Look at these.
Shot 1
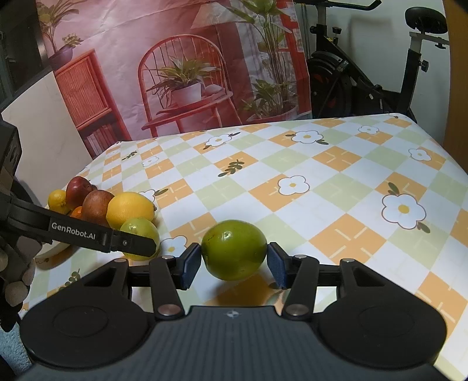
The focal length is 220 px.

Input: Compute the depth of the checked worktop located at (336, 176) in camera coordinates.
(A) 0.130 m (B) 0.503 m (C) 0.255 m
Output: (C)
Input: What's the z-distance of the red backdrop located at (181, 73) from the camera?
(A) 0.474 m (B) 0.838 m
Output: (B)
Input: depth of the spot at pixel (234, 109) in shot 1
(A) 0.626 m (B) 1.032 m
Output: (B)
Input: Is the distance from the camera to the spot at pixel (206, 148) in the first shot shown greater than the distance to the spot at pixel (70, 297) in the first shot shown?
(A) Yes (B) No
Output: (A)
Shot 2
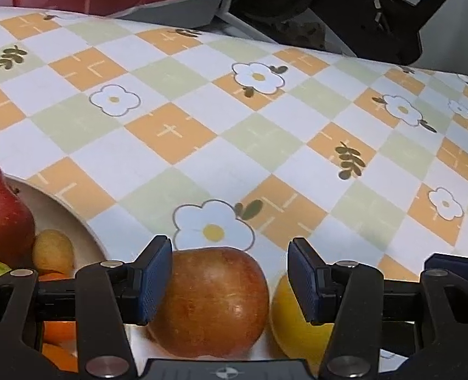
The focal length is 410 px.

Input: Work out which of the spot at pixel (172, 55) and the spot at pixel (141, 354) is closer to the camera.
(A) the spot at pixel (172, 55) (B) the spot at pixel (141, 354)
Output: (B)
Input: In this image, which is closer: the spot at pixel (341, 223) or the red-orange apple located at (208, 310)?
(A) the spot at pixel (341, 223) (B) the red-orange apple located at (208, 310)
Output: (B)
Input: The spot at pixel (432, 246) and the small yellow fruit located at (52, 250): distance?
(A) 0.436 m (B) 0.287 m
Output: (B)
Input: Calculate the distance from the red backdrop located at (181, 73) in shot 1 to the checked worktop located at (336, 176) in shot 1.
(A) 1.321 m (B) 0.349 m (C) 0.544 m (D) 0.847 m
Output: (D)
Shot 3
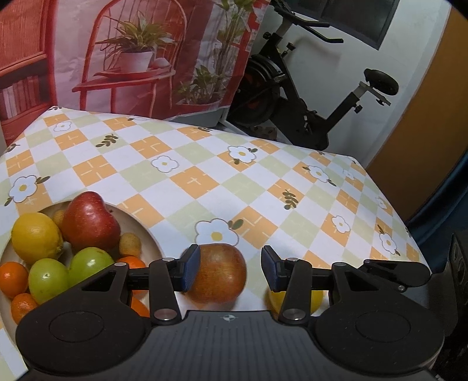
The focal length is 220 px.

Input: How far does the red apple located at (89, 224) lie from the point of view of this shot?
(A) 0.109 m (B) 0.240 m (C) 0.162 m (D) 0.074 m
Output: (C)
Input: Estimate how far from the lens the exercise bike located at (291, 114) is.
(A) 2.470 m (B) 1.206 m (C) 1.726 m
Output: (B)
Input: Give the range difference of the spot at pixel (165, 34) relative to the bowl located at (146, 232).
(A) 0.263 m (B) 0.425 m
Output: (B)
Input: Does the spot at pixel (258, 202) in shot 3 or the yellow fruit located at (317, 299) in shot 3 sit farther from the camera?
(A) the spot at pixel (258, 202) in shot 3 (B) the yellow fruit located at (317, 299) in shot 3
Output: (A)
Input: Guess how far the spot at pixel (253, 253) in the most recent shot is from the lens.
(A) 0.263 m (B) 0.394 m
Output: (A)
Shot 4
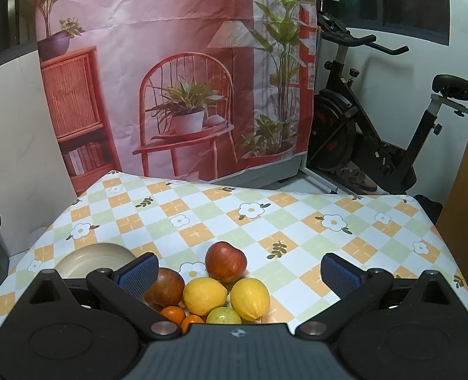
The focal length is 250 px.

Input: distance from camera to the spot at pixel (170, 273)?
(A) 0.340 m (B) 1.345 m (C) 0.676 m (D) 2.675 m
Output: (A)
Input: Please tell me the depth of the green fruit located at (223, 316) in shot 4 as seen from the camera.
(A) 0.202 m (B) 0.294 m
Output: (B)
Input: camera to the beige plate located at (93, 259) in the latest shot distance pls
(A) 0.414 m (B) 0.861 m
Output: (A)
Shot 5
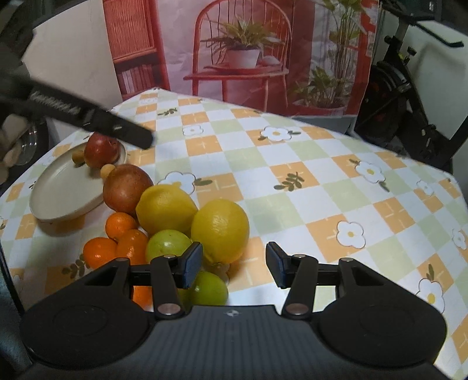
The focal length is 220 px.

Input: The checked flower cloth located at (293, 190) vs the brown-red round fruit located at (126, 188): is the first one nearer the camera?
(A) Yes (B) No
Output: (B)
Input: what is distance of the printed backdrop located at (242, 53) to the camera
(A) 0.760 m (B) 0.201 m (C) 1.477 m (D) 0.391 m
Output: (A)
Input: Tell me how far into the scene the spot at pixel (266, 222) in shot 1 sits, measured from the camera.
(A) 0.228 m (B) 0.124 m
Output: (A)
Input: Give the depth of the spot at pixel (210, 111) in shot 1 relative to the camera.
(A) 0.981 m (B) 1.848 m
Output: (A)
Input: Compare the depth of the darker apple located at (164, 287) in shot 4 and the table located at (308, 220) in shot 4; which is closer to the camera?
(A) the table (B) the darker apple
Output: (B)
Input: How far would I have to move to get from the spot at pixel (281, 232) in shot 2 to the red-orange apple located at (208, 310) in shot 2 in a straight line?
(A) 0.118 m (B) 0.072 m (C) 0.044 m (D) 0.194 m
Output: (A)
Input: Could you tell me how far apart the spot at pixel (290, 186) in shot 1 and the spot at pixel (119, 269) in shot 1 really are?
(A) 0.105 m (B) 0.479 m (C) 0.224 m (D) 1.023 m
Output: (C)
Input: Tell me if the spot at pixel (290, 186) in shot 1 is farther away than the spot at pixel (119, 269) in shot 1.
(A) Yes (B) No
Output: (A)
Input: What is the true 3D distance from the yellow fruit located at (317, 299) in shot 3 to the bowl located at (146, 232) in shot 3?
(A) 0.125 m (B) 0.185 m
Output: (B)
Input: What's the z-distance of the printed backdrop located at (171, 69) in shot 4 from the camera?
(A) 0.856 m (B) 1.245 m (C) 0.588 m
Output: (A)
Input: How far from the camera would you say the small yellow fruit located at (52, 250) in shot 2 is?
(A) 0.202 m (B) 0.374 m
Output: (A)
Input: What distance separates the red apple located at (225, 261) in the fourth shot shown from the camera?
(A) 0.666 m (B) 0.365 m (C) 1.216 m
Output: (B)
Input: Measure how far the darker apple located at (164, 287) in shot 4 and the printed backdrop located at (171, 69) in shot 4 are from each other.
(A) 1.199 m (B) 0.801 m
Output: (B)
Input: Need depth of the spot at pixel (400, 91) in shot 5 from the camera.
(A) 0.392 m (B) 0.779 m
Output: (B)
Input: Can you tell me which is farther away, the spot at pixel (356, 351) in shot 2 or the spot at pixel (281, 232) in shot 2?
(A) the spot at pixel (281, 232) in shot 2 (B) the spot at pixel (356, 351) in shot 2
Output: (A)
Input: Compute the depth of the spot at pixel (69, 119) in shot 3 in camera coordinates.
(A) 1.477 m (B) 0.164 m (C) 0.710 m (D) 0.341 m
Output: (D)
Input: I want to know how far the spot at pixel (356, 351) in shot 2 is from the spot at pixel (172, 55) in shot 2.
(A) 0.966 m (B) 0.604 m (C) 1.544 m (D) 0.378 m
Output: (D)
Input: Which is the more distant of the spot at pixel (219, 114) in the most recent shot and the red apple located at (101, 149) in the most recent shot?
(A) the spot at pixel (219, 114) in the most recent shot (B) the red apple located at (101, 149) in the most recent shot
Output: (A)
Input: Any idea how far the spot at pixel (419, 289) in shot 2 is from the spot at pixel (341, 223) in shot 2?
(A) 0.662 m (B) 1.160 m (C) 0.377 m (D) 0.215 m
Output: (D)
